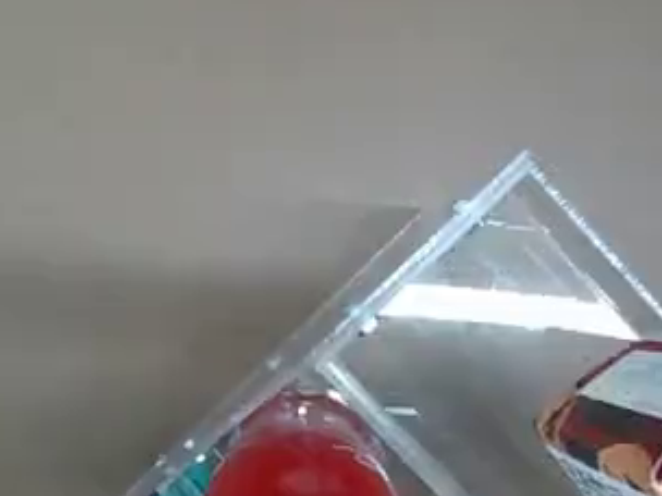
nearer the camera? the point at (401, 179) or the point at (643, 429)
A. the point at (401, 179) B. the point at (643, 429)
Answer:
B
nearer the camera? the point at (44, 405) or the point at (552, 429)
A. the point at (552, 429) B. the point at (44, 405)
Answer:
A
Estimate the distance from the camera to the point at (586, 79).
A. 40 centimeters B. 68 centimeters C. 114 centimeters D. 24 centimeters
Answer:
A
